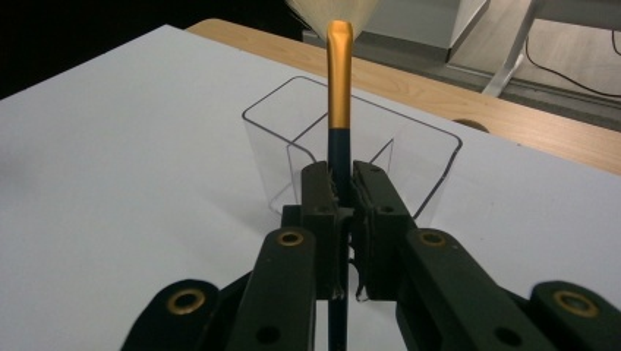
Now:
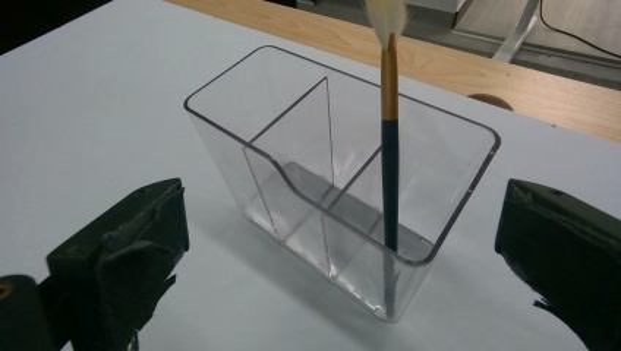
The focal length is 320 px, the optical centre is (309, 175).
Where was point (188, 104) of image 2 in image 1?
[245, 115]
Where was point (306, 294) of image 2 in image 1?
hidden
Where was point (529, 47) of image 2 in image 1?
[517, 82]
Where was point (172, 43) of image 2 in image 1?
[203, 69]
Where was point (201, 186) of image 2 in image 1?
[234, 185]
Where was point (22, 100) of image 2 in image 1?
[77, 113]
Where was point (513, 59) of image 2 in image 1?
[502, 92]
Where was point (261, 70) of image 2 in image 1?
[294, 94]
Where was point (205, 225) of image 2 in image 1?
[239, 215]
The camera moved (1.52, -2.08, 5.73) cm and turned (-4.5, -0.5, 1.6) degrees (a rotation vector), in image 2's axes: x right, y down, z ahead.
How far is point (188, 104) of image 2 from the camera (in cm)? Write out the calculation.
Same point in image 1: (245, 115)
Lens distortion: small
Corrected for the turn = (245, 115) rotated by (4.5, 0.5, -1.6) degrees = (245, 90)
Shift in x = 245 − 188 = 57 px
Pixels from centre = 245 − 309 = -64 px
Depth = (focal length × move right − pixels from centre × move ahead) / shift = (320 × 1.52 − (-64) × 5.73) / 57 = (486.4 − (-366.72)) / 57 = 853.12 / 57 = 15.0 cm
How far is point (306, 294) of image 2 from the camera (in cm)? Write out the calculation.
Same point in image 1: hidden, so can't triangulate
Depth by eye ≈ 19.1 cm
